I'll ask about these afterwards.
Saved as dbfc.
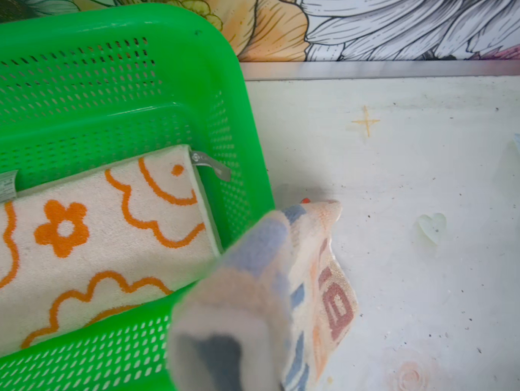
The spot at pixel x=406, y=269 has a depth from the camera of three hundred eight millimetres.
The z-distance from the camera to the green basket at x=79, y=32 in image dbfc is one hundred seventy-six millimetres.
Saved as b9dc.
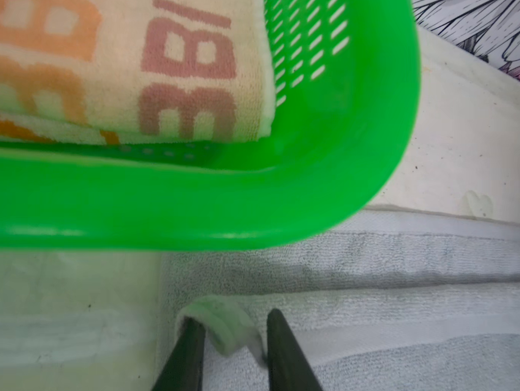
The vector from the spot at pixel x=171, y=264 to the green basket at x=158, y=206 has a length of ninety-six millimetres.
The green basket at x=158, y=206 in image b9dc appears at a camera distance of forty-eight millimetres.
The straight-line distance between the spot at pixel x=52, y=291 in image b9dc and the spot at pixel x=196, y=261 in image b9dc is sixty-seven millimetres.
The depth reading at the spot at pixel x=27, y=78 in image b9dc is eighty-seven millimetres.
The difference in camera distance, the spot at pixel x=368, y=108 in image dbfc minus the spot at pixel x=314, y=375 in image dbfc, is forty-three millimetres.
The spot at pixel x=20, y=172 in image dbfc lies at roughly two hundred thirty-six millimetres from the camera.
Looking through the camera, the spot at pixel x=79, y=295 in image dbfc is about two hundred sixteen millimetres away.
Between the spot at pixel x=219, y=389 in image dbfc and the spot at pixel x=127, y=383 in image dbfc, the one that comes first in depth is the spot at pixel x=219, y=389 in image dbfc.
